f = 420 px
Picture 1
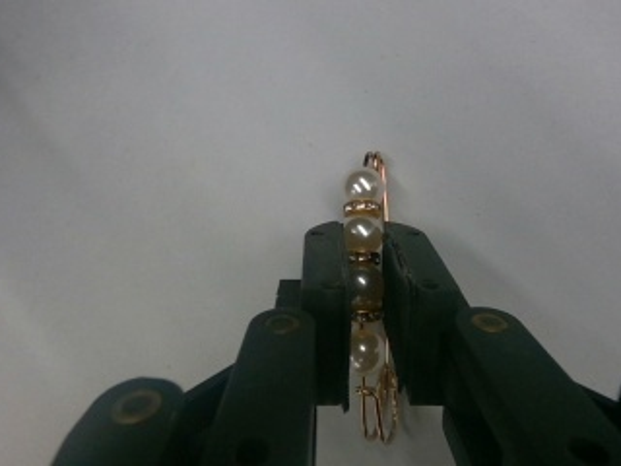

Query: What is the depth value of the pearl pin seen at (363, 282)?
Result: Close to 9 centimetres.
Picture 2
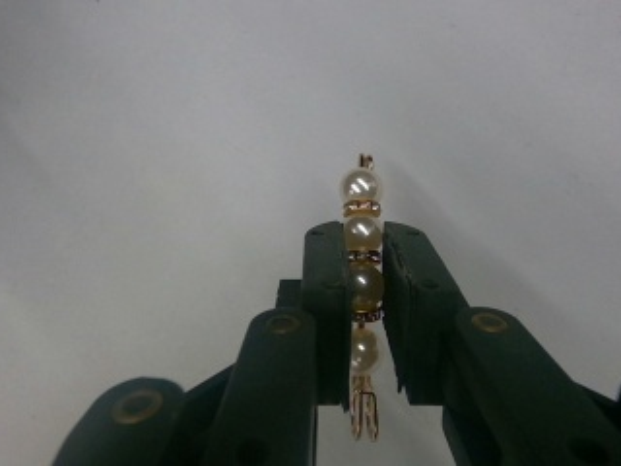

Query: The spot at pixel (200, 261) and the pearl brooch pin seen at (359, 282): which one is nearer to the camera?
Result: The pearl brooch pin seen at (359, 282) is nearer the lens.
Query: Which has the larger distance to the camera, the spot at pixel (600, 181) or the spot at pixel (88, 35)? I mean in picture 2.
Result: I'd go with the spot at pixel (88, 35).
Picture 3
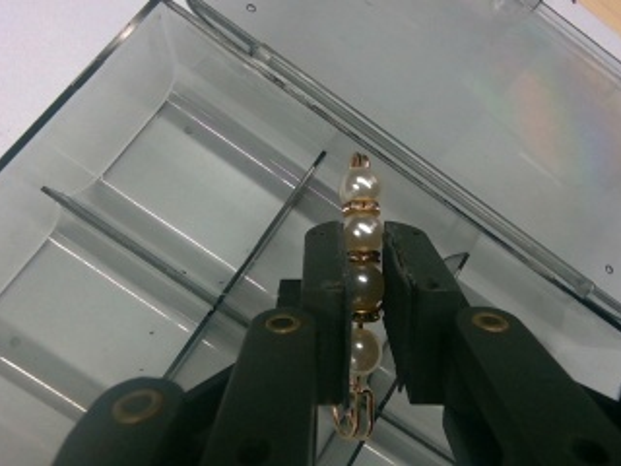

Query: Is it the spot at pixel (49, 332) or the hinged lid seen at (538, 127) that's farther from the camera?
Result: The hinged lid seen at (538, 127) is the farther one.
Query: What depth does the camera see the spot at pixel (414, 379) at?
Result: The spot at pixel (414, 379) sits about 7 centimetres away.
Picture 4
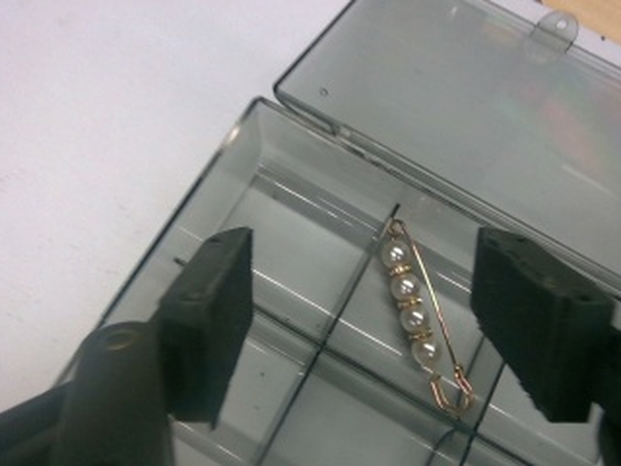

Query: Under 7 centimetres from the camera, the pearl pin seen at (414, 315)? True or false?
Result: false
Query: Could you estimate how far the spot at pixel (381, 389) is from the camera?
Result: The spot at pixel (381, 389) sits about 16 centimetres away.
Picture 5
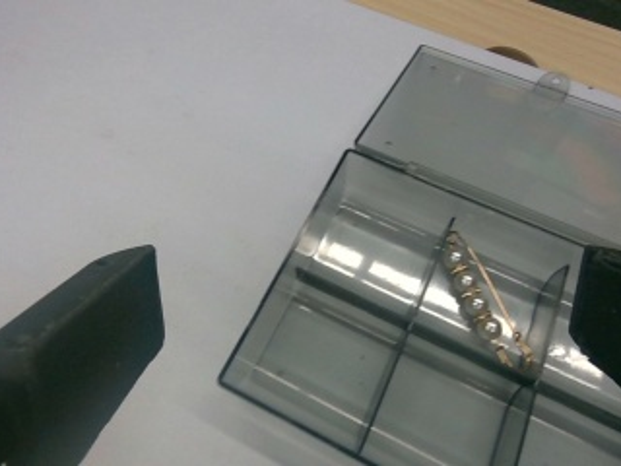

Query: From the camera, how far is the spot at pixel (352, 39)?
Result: Approximately 30 centimetres.
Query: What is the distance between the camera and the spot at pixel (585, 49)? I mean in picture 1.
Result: 11 centimetres, roughly.
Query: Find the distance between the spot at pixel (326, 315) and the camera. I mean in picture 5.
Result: Roughly 21 centimetres from the viewpoint.
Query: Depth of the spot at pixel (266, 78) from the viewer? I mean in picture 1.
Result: Depth: 13 centimetres.
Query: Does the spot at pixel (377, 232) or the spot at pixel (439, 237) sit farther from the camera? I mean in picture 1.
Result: The spot at pixel (439, 237) is more distant.
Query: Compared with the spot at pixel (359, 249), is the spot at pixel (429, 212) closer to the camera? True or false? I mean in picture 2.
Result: false
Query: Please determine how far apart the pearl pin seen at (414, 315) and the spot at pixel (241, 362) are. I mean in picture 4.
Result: The distance is about 7 centimetres.
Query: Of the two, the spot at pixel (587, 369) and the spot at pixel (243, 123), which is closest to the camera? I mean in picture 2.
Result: The spot at pixel (587, 369) is closer to the camera.
